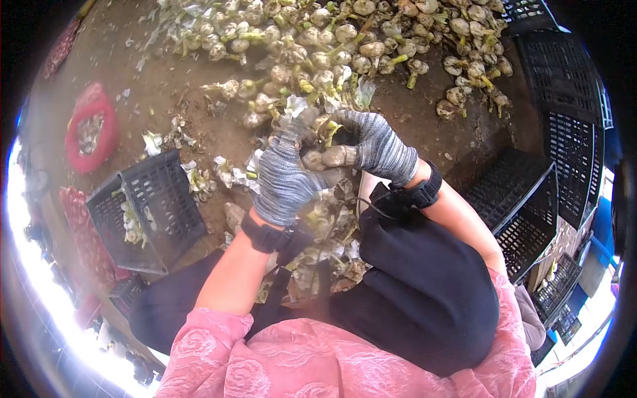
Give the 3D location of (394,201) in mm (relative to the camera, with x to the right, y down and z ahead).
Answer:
(106, -11, 268)

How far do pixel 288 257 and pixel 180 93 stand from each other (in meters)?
0.58

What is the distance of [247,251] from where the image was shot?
251 millimetres

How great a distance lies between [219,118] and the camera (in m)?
0.45

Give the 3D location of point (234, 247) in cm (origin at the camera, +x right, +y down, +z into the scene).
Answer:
(-11.1, 5.0, 25.7)

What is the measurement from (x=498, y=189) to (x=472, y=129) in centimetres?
18.1

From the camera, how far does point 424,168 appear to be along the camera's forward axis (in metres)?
0.22

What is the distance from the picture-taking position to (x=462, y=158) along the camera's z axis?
46.3 centimetres

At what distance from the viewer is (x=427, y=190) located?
0.22 metres

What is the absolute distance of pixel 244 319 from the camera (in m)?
0.26

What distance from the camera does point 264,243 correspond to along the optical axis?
0.815 ft

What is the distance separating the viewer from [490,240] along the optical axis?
21.3cm

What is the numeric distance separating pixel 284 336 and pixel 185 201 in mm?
477

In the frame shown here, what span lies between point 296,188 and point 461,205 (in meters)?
0.22

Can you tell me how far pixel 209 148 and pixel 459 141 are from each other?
2.250 ft

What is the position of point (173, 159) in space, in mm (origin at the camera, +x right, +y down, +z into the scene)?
(-408, -144, 464)

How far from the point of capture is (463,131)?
1.406ft
